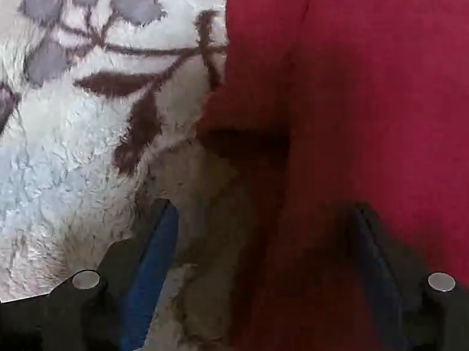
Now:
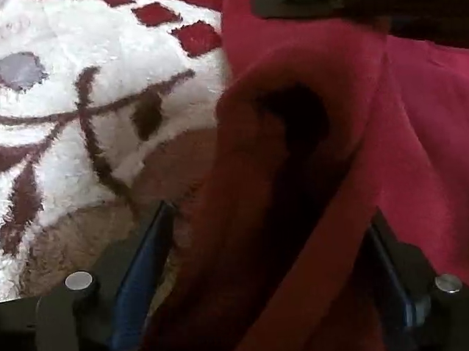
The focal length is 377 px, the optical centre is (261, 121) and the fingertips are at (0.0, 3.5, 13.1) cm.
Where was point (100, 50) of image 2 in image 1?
out of view
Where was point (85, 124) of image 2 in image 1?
[207, 59]
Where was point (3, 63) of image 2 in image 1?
out of view
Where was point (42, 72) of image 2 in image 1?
[161, 10]
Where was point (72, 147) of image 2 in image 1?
[195, 79]
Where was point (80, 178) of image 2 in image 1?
[202, 107]
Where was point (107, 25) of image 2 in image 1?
out of view
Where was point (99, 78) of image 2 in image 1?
[218, 21]
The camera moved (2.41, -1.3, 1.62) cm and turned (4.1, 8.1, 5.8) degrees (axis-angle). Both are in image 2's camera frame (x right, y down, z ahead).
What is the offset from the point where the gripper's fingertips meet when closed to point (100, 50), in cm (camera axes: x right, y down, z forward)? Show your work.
In image 1: out of view, so can't triangulate
Estimated depth ≈ 17.5 cm
Right of the camera ≈ -8.1 cm
Down from the camera ≈ -3.6 cm
From the fingertips = (right, down, depth) − fingertips = (-8.1, -3.6, 17.5) − (0.0, 3.5, 13.1) = (-8.1, -7.1, 4.4) cm
Between the fingers? no
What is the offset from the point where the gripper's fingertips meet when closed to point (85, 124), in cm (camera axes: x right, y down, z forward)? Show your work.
In image 1: (207, 59)
Lens distortion: too large to triangulate
Estimated depth ≈ 14.7 cm
Right of the camera ≈ -7.4 cm
Down from the camera ≈ 0.1 cm
From the fingertips = (right, down, depth) − fingertips = (-7.4, 0.1, 14.7) − (0.0, 3.5, 13.1) = (-7.4, -3.4, 1.6) cm
Between the fingers? no
